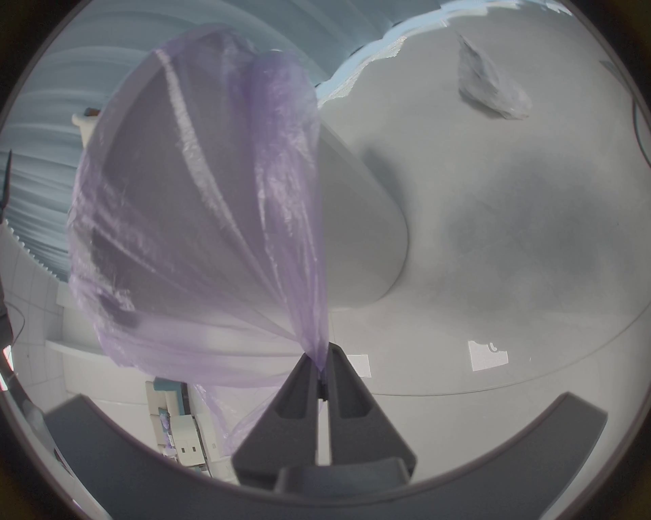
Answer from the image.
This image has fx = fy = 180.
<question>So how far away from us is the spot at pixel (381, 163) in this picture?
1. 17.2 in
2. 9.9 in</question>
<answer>2</answer>
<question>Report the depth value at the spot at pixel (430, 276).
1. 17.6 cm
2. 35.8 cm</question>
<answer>1</answer>
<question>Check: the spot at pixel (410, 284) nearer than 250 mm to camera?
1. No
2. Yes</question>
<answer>2</answer>
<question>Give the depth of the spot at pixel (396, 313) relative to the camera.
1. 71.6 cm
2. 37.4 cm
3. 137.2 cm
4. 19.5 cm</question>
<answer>4</answer>
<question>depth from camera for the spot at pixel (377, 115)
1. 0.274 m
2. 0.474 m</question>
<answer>1</answer>
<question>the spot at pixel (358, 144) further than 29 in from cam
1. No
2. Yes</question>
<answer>1</answer>
